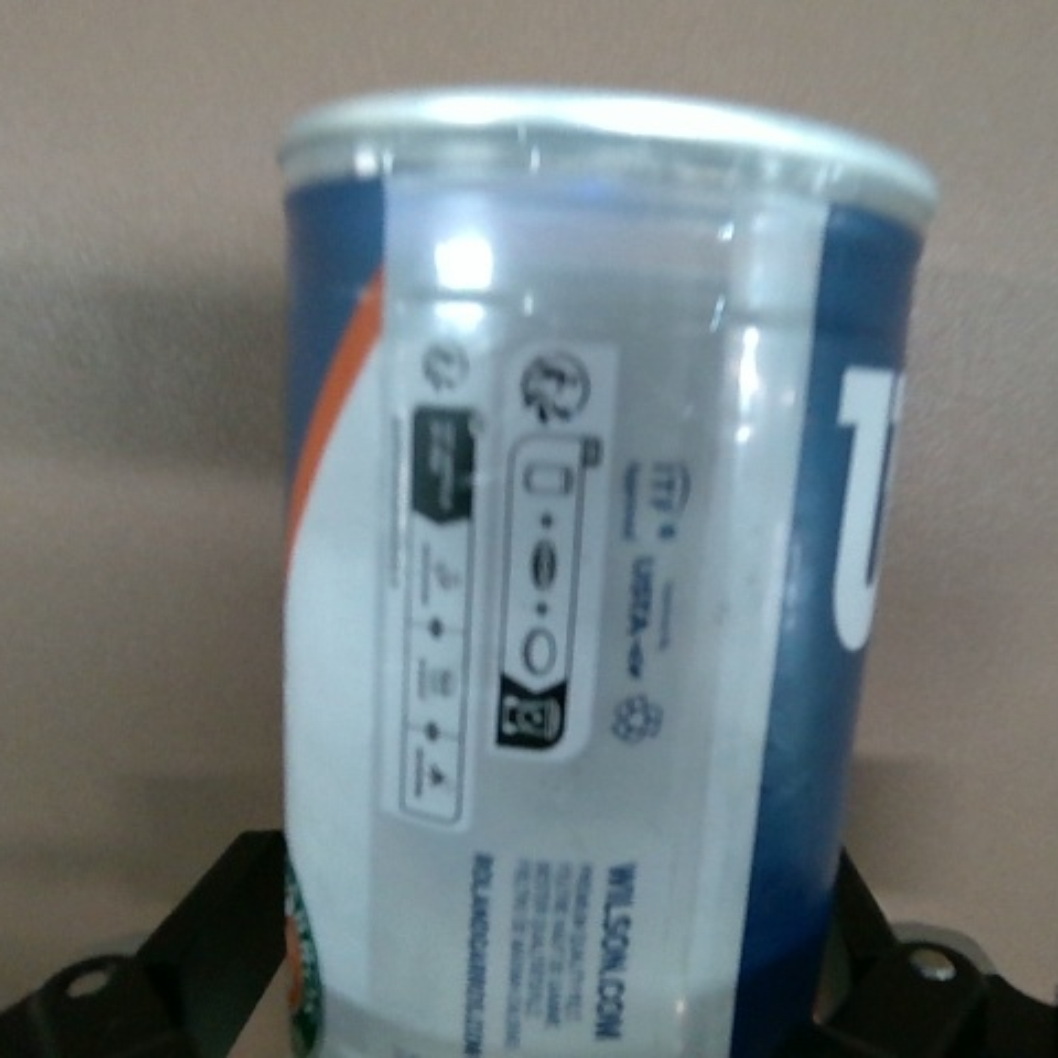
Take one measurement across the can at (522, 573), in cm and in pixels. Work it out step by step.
Actual span ≈ 6.3 cm
Endpoints: (287, 573), (876, 573)
Apparent span = 876 - 287 = 589 px
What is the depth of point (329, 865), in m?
0.093
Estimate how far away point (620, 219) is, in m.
0.073
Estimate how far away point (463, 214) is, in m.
0.073
